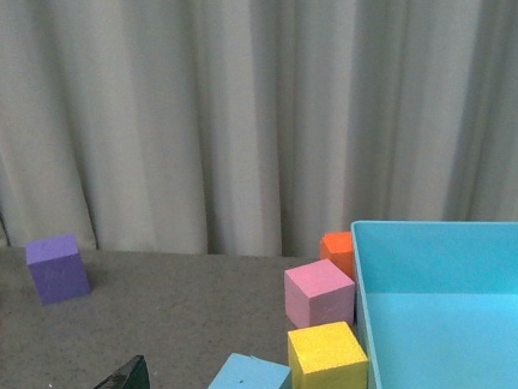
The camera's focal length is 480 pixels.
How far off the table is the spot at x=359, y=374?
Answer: 0.048 meters.
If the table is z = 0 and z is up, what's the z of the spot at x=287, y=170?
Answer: 0.113 meters.
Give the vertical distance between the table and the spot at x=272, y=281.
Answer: 0.000 meters.
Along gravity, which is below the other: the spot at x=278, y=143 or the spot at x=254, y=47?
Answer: The spot at x=278, y=143.
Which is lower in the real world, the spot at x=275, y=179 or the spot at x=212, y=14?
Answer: The spot at x=275, y=179.
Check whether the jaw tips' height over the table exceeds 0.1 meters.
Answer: Yes.
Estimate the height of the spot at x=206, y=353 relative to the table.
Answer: 0.000 meters.
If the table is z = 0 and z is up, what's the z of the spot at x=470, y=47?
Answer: 0.280 meters.
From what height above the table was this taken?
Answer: 0.351 meters.
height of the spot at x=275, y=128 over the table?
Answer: 0.178 meters.
